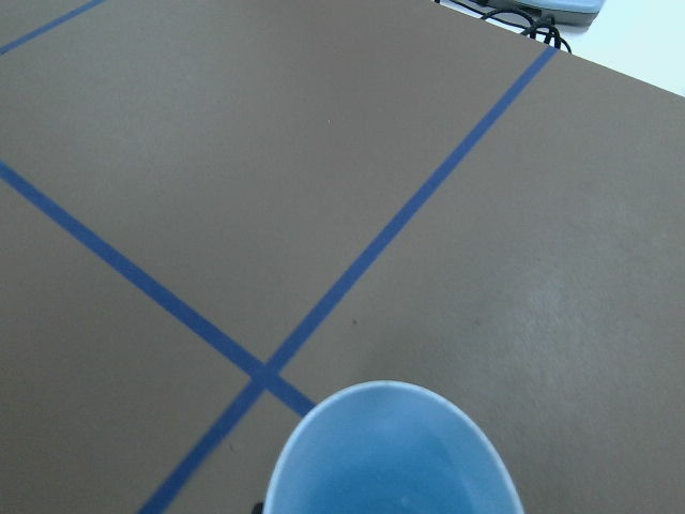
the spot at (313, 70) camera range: 42 cm.
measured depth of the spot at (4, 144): 36 cm.
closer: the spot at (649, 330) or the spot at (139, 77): The spot at (649, 330).
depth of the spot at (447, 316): 30 cm.
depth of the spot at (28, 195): 34 cm.
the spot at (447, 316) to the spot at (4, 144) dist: 34 cm.
